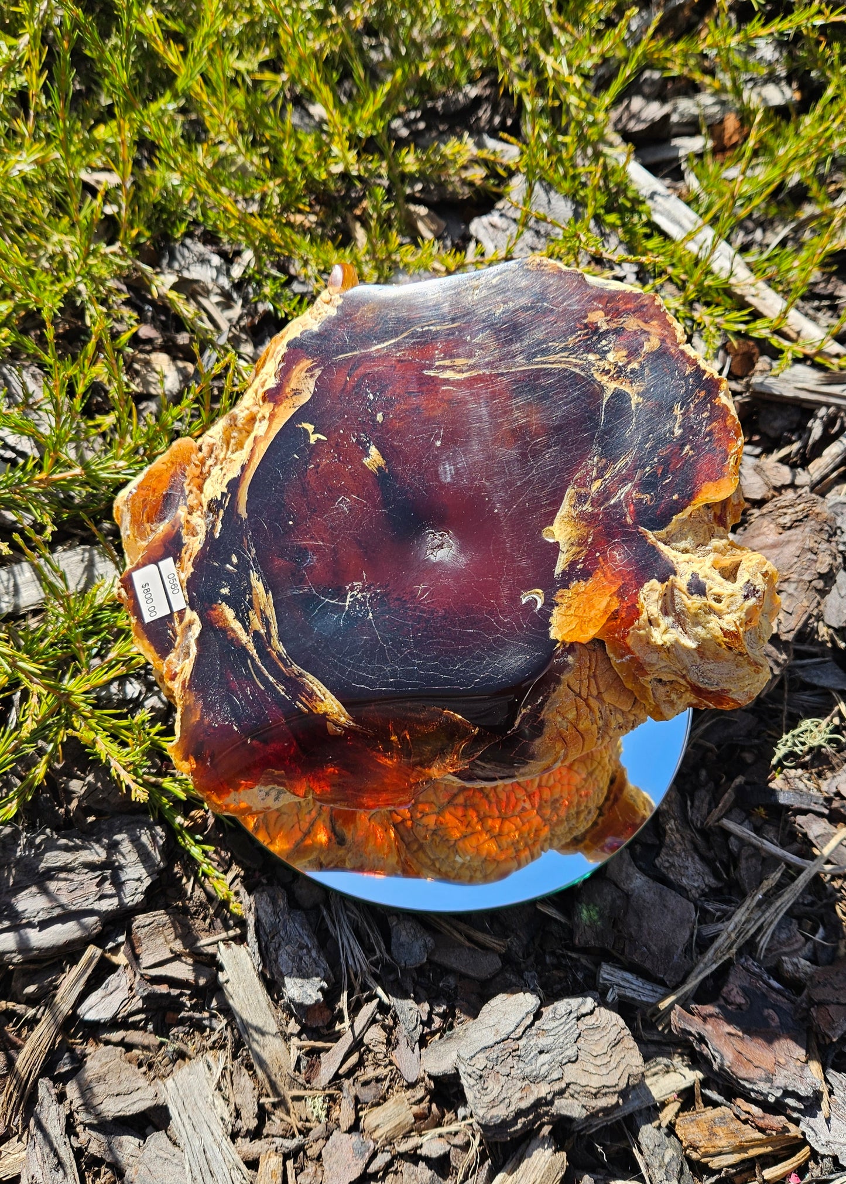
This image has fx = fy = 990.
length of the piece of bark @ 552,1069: 6.7 cm
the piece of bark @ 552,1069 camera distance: 37.4 cm
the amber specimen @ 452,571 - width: 22.2 cm
